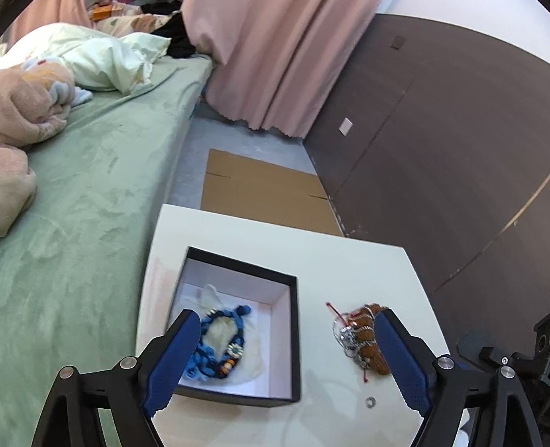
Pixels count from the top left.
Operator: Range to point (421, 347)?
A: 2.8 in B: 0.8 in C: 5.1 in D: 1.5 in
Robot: A
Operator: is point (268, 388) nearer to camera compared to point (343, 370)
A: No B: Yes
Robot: B
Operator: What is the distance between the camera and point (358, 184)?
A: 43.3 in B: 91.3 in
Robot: A
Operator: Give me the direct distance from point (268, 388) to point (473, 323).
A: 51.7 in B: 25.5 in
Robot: B
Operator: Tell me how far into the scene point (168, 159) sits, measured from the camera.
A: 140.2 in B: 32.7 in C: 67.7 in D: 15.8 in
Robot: D
